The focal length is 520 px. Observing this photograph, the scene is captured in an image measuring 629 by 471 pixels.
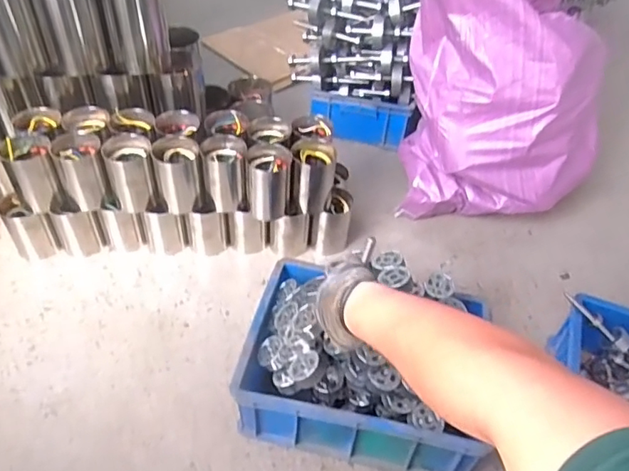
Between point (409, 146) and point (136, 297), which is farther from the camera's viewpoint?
point (409, 146)

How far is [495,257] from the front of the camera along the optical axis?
119.8cm

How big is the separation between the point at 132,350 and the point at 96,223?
0.959 ft

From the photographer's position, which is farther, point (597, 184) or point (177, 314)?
point (597, 184)

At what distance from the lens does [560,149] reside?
3.742ft

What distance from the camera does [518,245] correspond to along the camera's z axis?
1.228m

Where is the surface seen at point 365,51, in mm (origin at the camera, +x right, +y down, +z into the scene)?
(133, -477, 1345)

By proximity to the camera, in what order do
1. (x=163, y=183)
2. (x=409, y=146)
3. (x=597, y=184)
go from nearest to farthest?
1. (x=163, y=183)
2. (x=409, y=146)
3. (x=597, y=184)

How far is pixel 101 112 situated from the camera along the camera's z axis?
3.520 feet

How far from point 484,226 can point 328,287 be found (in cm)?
71.4

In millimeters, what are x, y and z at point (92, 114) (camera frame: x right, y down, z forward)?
(-457, -250, 1065)

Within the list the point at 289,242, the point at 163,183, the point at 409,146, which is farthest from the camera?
the point at 409,146

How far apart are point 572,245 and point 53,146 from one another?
112.8 centimetres

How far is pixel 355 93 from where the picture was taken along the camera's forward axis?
4.659ft

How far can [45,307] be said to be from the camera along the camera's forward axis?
3.314ft

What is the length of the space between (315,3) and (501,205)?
2.191ft

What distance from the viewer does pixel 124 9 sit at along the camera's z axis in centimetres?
100.3

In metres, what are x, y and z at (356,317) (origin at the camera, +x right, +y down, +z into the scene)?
(0.047, 0.091, 0.575)

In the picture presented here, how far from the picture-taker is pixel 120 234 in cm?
110.9

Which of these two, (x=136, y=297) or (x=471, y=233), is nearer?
(x=136, y=297)

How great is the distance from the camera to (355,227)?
4.109 ft

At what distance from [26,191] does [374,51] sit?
0.867 meters

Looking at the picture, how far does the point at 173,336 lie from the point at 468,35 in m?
0.831
